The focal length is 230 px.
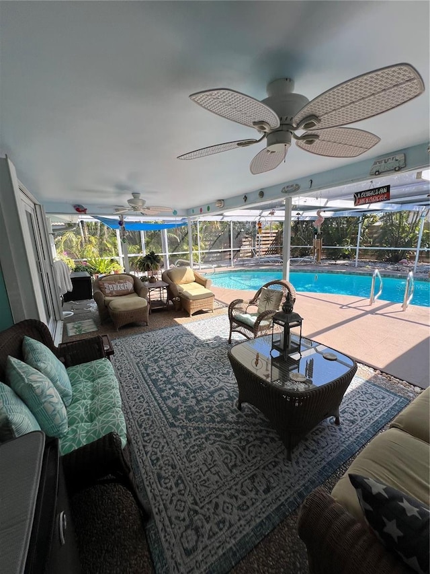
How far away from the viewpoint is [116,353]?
3088mm

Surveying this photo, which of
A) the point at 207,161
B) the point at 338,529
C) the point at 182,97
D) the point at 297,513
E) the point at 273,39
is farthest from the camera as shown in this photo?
the point at 207,161

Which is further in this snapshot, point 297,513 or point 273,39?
point 297,513

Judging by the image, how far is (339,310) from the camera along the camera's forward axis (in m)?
4.52

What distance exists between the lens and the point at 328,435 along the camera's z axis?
5.82 feet

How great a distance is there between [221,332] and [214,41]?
3209 millimetres

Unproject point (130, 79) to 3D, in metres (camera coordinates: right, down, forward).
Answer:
(-0.51, -1.24, 1.37)

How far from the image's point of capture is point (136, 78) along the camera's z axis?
4.45ft

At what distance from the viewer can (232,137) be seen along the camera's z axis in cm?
221

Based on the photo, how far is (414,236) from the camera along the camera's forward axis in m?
9.34

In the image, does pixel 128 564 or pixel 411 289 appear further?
pixel 411 289

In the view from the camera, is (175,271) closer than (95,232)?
Yes

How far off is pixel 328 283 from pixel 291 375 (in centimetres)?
758

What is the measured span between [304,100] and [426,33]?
1.81ft

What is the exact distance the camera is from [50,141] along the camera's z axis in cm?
219

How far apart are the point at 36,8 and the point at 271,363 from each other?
2376mm

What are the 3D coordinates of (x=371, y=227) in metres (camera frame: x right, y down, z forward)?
(7.16, -2.74, 10.49)

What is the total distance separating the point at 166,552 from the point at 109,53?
2.52 metres

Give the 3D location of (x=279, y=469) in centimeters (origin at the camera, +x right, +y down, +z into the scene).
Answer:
(43, 122, 153)

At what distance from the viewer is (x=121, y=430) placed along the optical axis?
136 cm

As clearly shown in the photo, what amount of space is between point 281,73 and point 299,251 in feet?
39.2

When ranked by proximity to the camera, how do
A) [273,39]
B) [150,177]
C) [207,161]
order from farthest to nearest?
[150,177], [207,161], [273,39]

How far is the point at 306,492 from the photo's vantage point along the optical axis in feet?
4.53
